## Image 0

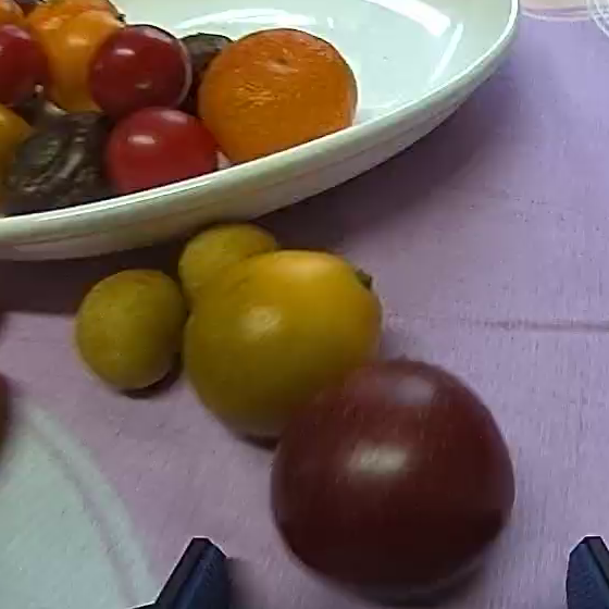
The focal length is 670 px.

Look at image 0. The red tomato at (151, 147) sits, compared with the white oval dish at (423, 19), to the left in the photo.
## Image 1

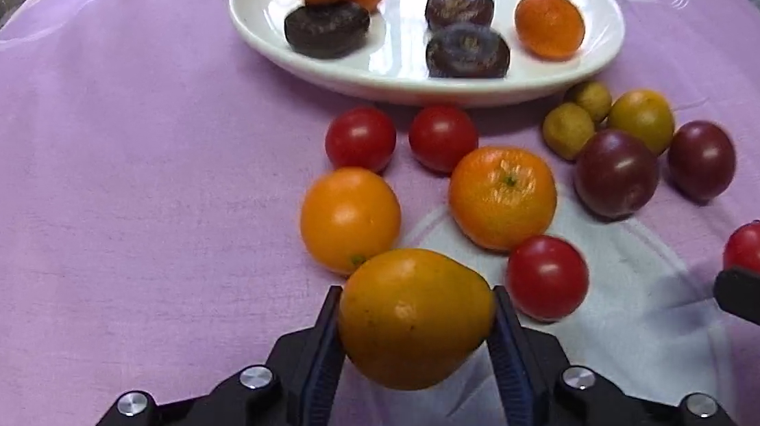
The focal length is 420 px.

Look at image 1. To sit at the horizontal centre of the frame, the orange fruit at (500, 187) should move left.
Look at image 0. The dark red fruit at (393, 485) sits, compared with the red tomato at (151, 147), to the right in the photo.
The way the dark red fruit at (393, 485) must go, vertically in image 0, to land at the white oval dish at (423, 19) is up.
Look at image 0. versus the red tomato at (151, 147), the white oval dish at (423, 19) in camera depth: farther
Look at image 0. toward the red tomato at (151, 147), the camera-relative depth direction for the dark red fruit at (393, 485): farther
